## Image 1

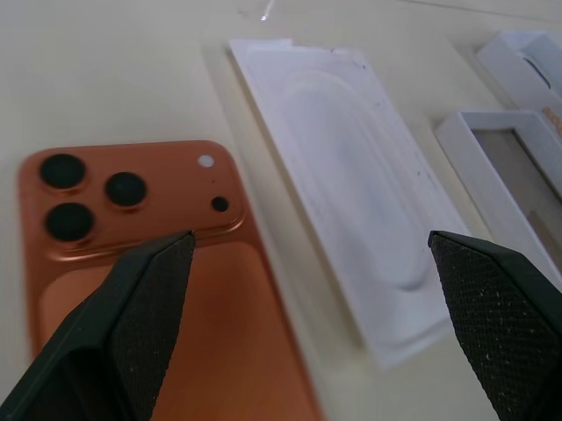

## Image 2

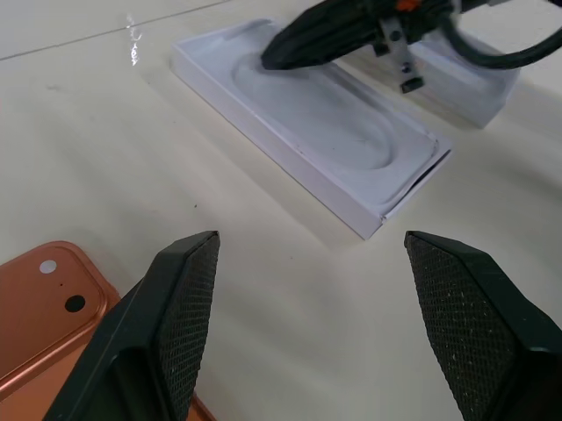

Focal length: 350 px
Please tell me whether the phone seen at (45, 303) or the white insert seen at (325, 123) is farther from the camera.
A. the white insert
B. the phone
A
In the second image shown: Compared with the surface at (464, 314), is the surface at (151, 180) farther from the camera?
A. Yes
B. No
A
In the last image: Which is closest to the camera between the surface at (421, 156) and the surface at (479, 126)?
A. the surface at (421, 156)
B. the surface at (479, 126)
A
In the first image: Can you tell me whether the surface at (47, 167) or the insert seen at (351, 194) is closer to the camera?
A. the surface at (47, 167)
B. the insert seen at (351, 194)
A
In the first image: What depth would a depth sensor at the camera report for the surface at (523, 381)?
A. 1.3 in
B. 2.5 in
B
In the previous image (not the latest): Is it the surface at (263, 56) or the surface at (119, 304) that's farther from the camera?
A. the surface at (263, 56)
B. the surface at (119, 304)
A
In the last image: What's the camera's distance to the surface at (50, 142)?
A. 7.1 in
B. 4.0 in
A
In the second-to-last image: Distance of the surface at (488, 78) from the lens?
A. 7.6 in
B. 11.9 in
B
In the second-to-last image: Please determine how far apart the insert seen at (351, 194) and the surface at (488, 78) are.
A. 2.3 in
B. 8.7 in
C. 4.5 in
B
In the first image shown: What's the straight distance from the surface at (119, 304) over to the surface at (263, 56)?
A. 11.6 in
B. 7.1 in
B
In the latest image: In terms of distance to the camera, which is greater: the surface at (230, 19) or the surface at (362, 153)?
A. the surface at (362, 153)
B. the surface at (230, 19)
B
